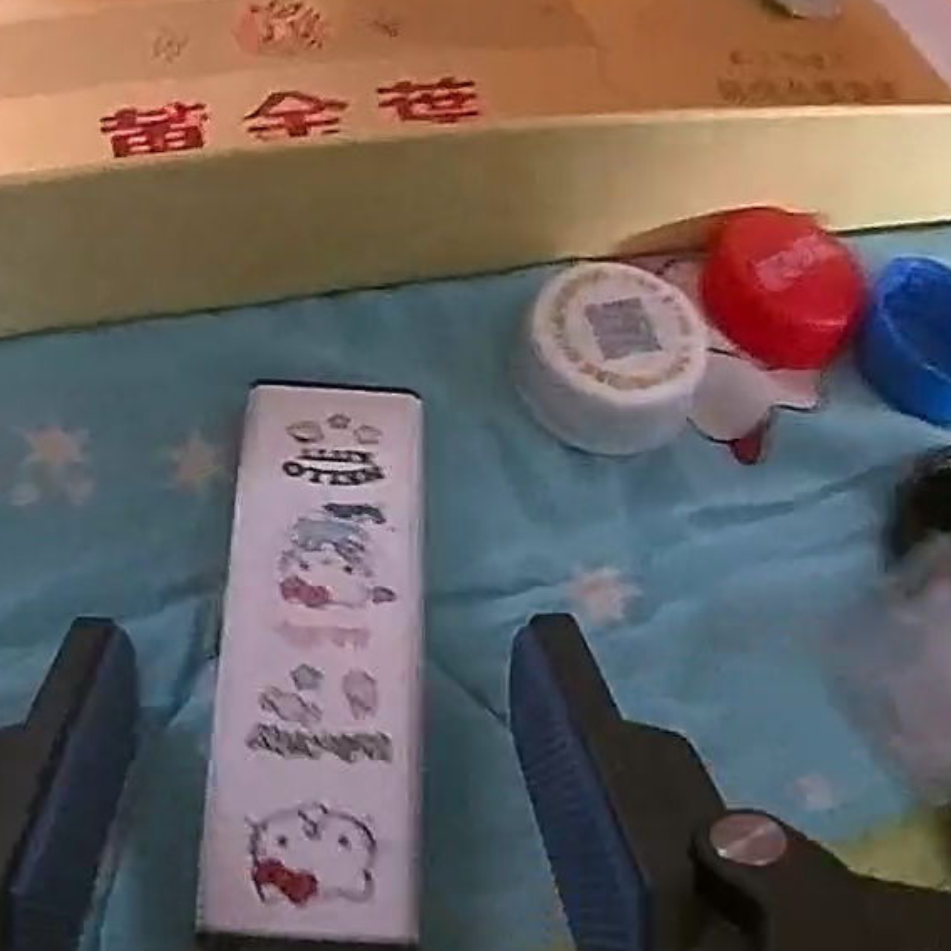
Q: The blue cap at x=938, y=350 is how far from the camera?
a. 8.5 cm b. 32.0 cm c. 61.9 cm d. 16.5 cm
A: d
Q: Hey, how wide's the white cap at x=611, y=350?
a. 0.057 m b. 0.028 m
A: b
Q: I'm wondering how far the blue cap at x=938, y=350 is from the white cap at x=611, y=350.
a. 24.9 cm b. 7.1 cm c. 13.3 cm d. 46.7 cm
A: b
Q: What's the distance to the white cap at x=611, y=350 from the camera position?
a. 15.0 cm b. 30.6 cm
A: a
